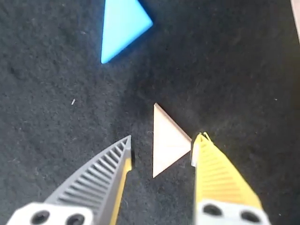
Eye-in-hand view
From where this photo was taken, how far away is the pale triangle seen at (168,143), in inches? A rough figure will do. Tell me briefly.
The camera sees the pale triangle seen at (168,143) at a depth of 5 inches.

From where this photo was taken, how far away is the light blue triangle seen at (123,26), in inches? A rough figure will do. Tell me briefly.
The camera sees the light blue triangle seen at (123,26) at a depth of 4 inches.

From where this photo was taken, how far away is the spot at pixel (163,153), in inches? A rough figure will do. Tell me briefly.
The camera sees the spot at pixel (163,153) at a depth of 5 inches.

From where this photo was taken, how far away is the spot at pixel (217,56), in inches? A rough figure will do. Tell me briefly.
The camera sees the spot at pixel (217,56) at a depth of 5 inches.

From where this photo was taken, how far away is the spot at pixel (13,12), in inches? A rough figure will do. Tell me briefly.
The camera sees the spot at pixel (13,12) at a depth of 5 inches.

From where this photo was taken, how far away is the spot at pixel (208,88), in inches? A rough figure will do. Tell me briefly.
The camera sees the spot at pixel (208,88) at a depth of 5 inches.

